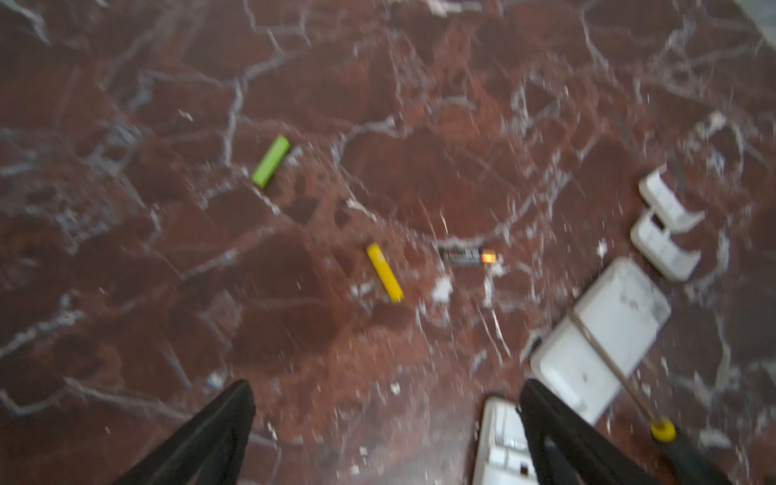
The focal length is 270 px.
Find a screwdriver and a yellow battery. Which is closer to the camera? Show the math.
Screwdriver: pixel (693, 469), depth: about 18.8 cm
Yellow battery: pixel (376, 255), depth: about 21.3 cm
Compare the depths: 18.8 < 21.3
Closer to the camera: screwdriver
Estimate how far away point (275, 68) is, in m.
0.26
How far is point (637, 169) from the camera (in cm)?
28.0
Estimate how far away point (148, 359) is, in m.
0.18
